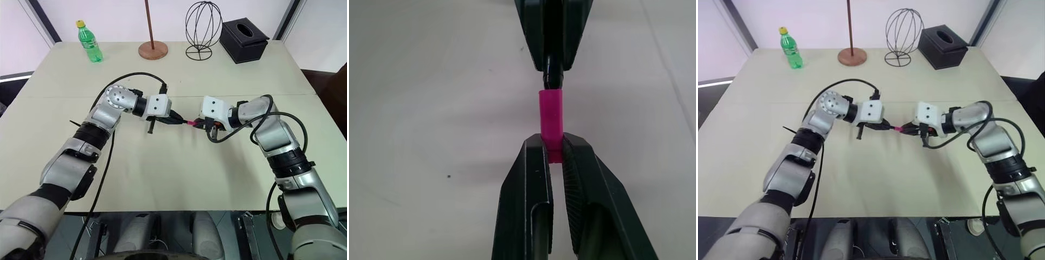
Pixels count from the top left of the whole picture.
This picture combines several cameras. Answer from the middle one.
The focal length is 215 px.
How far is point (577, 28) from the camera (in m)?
0.09
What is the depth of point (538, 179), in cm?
6.4
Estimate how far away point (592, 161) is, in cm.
7.0
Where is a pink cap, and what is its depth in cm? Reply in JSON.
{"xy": [551, 120], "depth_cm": 9.1}
